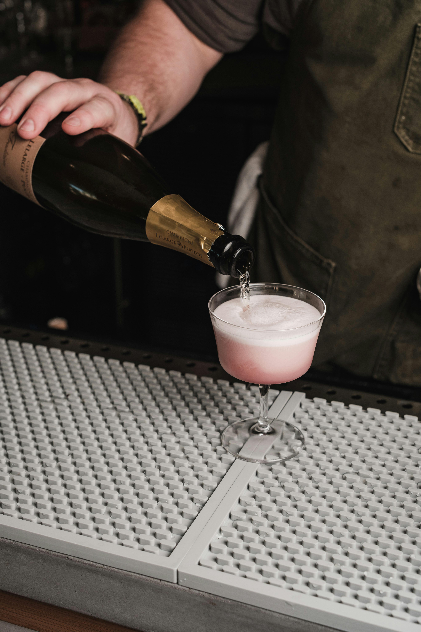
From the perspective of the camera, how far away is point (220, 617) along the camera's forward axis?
20.0 inches

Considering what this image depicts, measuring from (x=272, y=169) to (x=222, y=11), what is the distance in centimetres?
34

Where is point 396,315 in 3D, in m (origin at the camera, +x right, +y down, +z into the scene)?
(0.36, 0.00, 1.16)

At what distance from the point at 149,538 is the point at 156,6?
3.73 feet

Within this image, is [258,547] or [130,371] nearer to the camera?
[258,547]

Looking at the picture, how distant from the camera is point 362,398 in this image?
32.2 inches

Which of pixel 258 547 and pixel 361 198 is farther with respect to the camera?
pixel 361 198

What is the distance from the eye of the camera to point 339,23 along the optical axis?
1.04 metres

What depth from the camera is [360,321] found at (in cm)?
120

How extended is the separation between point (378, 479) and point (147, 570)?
0.27 metres

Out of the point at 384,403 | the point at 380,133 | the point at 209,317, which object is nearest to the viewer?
the point at 384,403

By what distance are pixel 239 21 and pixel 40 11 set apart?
1528 millimetres

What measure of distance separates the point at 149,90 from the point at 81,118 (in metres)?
0.42

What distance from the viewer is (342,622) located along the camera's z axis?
478 millimetres

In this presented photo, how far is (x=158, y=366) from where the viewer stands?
0.90m

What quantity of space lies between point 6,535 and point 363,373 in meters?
0.87

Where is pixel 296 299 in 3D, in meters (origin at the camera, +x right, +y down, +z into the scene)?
(0.11, -0.02, 0.77)

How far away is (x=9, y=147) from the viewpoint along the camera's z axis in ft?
2.69

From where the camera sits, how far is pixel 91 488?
2.04 ft

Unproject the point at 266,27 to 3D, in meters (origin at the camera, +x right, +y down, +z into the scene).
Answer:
(0.12, -0.61, 1.27)

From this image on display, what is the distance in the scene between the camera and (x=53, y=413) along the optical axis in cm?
77

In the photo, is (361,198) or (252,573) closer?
(252,573)

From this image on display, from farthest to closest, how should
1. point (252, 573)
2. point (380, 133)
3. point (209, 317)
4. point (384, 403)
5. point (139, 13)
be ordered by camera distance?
point (209, 317), point (139, 13), point (380, 133), point (384, 403), point (252, 573)
